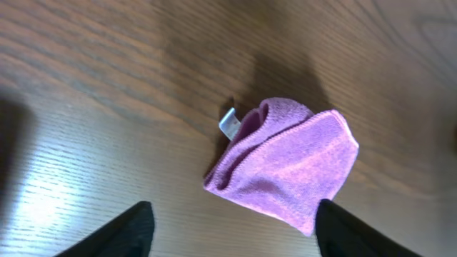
Considering only the image's vertical axis, to reach the purple cloth at x=281, y=170, which way does the small white tag need to move?
[a] up
[b] down
b
Quick one: left or right to line the gripper up with the purple cloth at x=281, y=170?
[a] left
[b] right
b
